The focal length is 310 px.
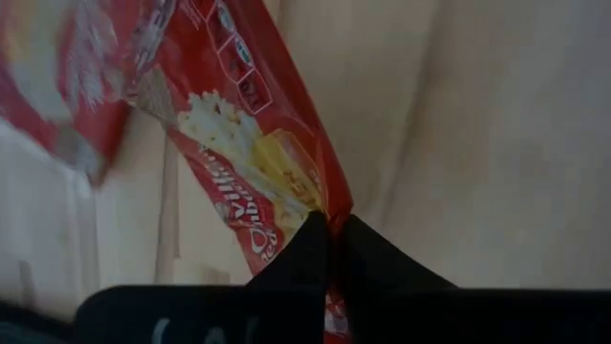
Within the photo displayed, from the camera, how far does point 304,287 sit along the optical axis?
5.8cm

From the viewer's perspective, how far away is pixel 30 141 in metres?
0.223

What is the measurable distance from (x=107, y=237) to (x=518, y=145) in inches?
11.17

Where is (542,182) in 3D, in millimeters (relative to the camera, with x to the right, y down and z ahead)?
(127, 4, 165)

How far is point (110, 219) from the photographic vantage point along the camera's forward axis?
0.231 metres

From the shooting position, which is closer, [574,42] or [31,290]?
[574,42]

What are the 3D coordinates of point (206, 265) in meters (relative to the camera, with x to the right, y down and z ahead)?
(-0.074, 0.066, 0.226)

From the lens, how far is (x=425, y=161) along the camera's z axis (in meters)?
0.174

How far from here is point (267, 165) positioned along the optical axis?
0.118m

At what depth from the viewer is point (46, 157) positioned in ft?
0.736

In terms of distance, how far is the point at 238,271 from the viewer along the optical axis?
222 millimetres

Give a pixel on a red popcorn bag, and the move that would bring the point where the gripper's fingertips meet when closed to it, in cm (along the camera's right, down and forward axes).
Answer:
(247, 143), offset (-3.3, -3.1, 1.1)

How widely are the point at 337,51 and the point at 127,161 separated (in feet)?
0.521

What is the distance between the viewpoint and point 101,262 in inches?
9.69

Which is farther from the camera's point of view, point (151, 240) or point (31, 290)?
point (31, 290)

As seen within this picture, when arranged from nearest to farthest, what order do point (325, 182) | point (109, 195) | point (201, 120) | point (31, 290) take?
point (325, 182), point (201, 120), point (109, 195), point (31, 290)

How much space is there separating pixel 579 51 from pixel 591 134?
1.64 inches

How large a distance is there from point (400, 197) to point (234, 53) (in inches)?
4.82
